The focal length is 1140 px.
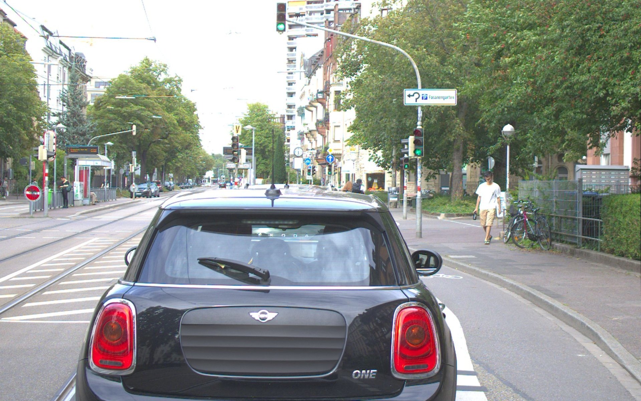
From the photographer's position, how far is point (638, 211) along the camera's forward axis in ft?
60.5

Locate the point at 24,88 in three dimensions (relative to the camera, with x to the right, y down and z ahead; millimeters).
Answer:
(-20150, -7380, 78427)

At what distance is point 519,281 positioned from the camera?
16832mm

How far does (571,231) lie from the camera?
78.4ft

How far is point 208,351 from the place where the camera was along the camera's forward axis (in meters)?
4.65

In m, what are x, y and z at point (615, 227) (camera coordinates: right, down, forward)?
(5.17, 0.53, 19.87)

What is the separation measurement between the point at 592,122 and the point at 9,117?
6621 centimetres

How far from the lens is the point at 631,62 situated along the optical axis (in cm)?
1730

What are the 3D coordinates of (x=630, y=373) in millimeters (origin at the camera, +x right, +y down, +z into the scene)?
(2560, 1441, 9374)

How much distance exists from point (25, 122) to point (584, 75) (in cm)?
6562

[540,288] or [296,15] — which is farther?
[296,15]

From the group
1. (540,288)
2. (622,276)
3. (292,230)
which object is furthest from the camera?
(622,276)

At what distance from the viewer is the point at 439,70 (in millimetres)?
51527

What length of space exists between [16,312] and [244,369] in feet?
29.6

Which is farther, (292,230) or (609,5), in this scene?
(609,5)

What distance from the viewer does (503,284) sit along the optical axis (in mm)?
17365

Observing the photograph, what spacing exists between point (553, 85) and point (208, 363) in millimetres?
15634

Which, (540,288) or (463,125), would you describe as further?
(463,125)

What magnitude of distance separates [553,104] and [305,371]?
15742 mm

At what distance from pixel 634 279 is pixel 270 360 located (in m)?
13.6

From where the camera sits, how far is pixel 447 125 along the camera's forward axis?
5377cm

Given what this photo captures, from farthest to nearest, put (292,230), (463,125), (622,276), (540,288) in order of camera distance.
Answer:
(463,125) > (622,276) > (540,288) > (292,230)

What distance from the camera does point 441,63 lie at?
170ft
